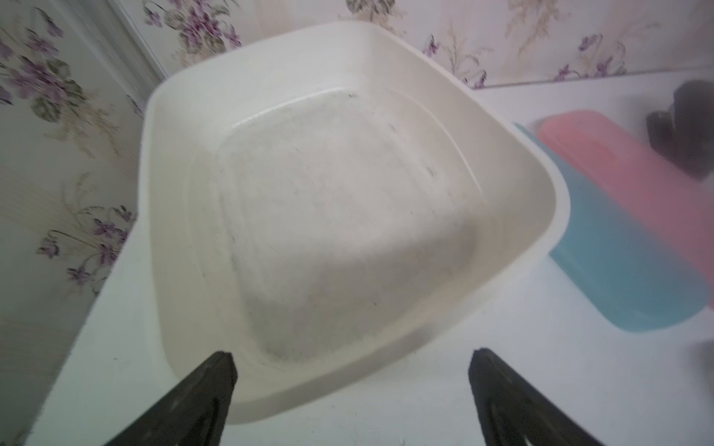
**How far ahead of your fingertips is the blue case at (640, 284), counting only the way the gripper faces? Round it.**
Approx. 9cm

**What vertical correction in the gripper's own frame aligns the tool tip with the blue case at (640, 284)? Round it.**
Down: 4cm

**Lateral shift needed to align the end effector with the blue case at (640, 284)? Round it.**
Right: 22cm

